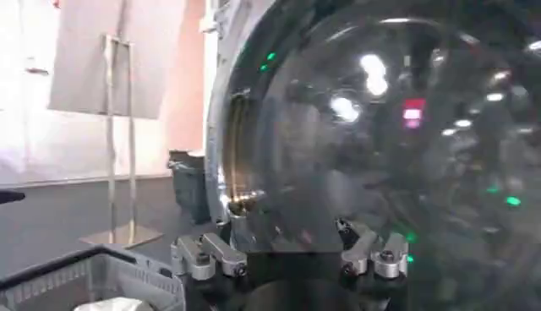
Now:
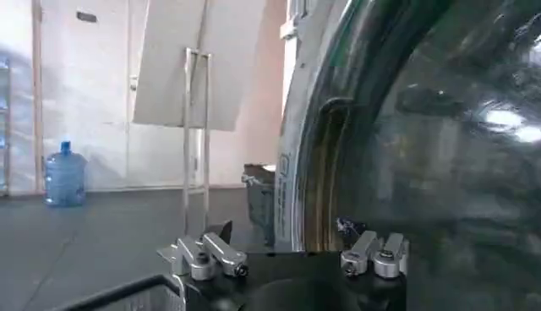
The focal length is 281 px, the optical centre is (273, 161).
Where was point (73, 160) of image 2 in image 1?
out of view
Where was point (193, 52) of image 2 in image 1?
[113, 40]
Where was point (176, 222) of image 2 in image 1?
[96, 213]
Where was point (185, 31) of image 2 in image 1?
[104, 18]
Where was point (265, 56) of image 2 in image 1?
[185, 44]
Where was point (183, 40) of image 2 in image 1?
[103, 26]
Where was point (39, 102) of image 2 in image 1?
out of view
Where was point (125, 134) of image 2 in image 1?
[22, 123]
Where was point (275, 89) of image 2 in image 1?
[196, 78]
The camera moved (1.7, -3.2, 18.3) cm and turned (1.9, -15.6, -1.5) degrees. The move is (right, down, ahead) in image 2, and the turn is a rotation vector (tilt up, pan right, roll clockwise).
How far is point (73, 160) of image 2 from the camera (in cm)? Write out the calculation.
Match in image 1: out of view, so can't triangulate
Depth ≈ 230.0 cm
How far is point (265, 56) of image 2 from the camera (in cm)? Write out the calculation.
Match in image 1: (185, 44)
Lens distortion: small
With the camera's turn undone = (185, 44) rotated by (-1.9, 15.6, 1.5) degrees = (268, 58)
Disparity in x = 268 − 265 = 3 px, too small to triangulate
Depth ≈ 348.3 cm
